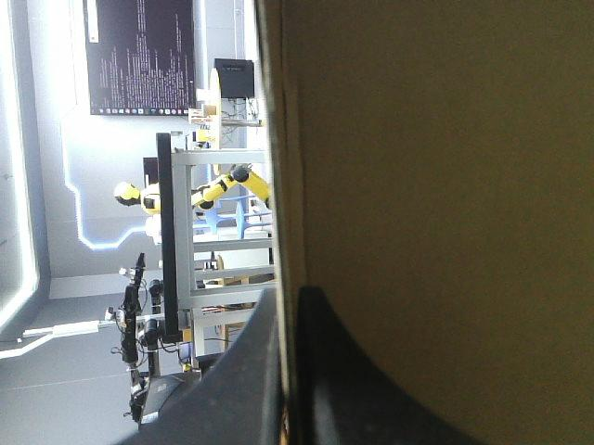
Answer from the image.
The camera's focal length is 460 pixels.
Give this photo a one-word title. Workshop
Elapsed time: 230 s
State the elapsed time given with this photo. 230 seconds
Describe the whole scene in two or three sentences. A large, plain brown surface fills the right side of the view, with a dark, blurry shape near the bottom centre. To the left is a bright room with a metal frame, yellow and black robotic equipment, a dark mechanical arm and a dark screen, all appearing turned on their side.
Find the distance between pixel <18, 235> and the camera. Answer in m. It's about 4.57 m away.
